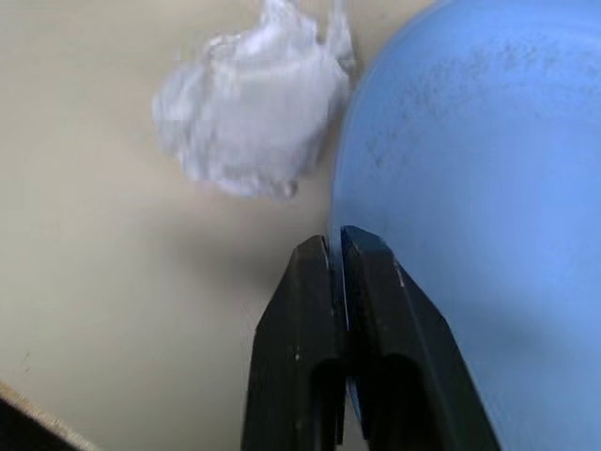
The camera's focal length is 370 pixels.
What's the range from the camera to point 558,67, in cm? roughly 13.8 cm
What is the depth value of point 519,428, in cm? roughly 10.7 cm
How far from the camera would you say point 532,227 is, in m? roughly 0.125 m
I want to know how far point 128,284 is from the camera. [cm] roughly 11.7 cm
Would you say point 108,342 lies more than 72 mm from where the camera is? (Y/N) Y
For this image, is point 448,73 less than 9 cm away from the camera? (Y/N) N
